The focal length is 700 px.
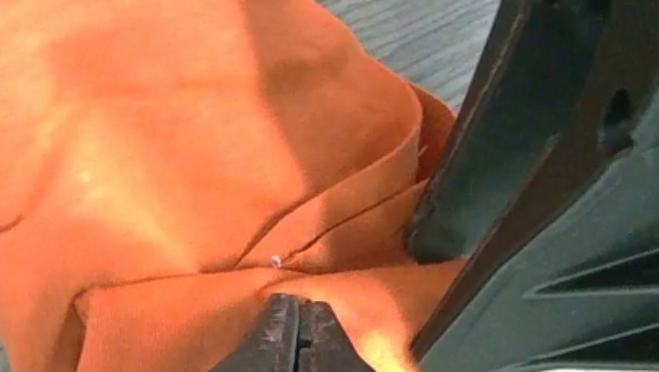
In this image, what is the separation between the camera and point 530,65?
143mm

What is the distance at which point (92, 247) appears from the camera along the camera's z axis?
0.14m

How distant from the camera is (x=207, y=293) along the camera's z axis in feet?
0.48

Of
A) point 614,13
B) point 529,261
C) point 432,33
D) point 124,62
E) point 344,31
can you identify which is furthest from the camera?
point 432,33

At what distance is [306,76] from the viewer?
16.8cm

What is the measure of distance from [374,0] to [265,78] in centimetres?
4.5

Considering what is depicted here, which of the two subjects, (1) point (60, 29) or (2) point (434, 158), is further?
(2) point (434, 158)

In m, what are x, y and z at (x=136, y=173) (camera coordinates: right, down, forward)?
(-0.041, -0.003, 0.146)

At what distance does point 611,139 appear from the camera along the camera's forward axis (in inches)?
3.97

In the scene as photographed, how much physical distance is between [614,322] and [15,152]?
12.3 cm

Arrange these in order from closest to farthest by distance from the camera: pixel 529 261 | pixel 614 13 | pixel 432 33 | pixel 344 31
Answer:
pixel 614 13, pixel 529 261, pixel 344 31, pixel 432 33

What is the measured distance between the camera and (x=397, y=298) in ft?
0.51

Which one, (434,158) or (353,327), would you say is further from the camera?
(434,158)

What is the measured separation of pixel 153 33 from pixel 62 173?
0.04 m

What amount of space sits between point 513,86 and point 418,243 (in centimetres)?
4.6

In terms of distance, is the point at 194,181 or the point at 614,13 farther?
the point at 194,181

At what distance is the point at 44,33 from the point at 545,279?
10.7cm

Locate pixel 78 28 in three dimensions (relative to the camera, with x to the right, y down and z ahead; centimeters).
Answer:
(-5.1, -3.2, 14.0)

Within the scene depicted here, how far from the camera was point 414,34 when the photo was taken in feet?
0.64

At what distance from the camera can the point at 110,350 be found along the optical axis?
5.32 inches

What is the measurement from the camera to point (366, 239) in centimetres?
17.1

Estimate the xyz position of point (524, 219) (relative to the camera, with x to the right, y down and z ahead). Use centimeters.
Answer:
(3.4, 0.6, 12.1)

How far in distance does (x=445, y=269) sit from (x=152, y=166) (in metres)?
0.07
